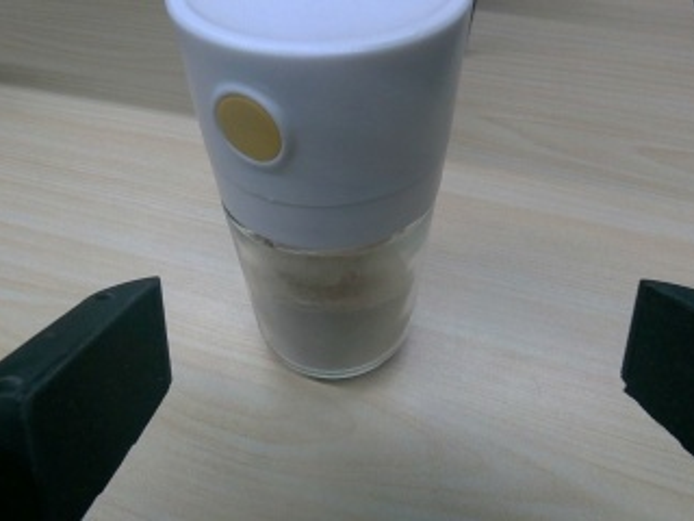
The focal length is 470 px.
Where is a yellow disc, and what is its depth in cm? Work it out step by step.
Pixel: (248, 124)
Edge pixels: (218, 102), (279, 151)
Size in pixels = sqrt((279 - 218)^2 + (151 - 102)^2) = 78 px
True size: about 1.7 cm
Depth = focal length * true size / size in pixels = 470 * 1.7 / 78 = 10.2 cm
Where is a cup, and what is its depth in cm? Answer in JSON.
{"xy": [324, 79], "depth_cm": 9.5}
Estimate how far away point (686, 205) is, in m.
0.282
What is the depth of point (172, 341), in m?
0.226
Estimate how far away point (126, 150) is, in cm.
31.4
